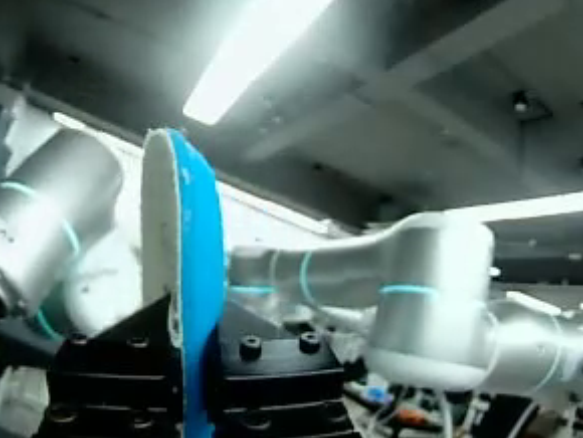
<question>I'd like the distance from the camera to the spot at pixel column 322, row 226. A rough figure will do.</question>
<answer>6.01 metres</answer>
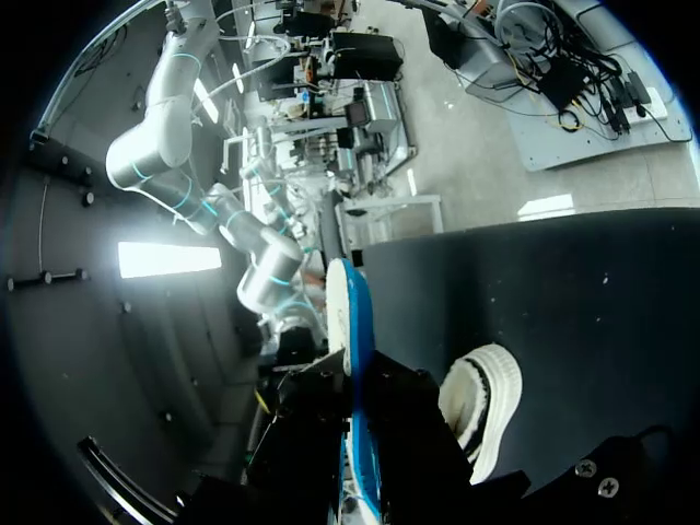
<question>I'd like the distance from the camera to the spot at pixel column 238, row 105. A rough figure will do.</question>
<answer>3.95 metres</answer>
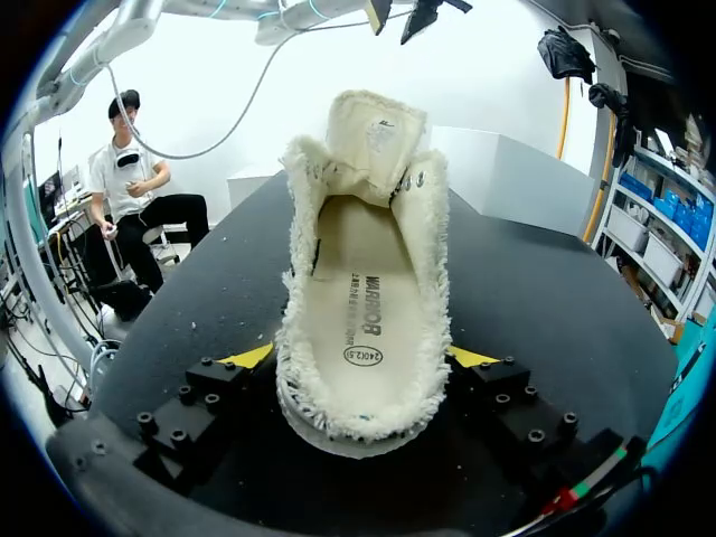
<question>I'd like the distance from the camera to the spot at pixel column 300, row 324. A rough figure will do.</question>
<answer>0.08 metres</answer>
